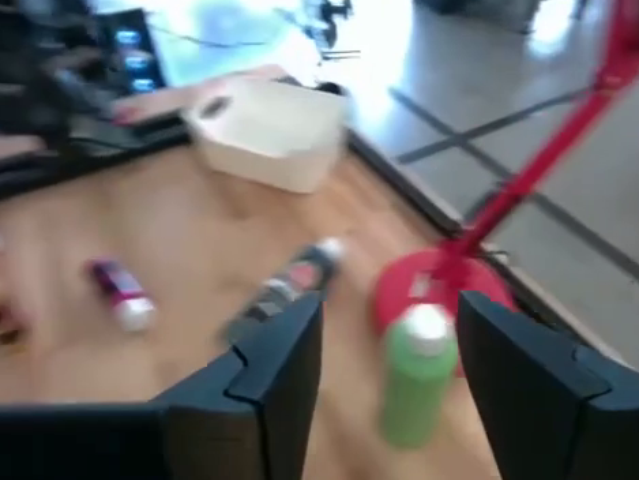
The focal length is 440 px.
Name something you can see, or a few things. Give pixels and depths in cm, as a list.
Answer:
- green bottle (410, 374): 28.4 cm

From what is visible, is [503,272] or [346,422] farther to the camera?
[503,272]

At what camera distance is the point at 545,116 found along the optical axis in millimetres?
2211

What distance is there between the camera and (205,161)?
26.35 inches

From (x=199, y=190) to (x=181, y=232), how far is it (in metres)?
0.081

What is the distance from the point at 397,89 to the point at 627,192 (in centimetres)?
128.6

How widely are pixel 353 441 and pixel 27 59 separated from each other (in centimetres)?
48.5

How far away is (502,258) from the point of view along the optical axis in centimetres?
49.3

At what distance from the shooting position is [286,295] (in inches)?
17.25

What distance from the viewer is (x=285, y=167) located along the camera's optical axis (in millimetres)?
581

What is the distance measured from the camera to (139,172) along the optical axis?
658mm

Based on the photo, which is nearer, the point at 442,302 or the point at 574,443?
the point at 574,443

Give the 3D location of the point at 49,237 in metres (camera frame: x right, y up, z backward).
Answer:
(-0.331, 0.003, -0.572)

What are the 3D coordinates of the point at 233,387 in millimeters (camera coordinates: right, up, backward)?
(-12, -21, -63)

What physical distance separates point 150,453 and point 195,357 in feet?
1.430

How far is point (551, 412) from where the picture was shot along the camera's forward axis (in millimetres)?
63

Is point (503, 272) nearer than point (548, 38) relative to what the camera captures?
Yes

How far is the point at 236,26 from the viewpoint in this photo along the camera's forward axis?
3.107 m
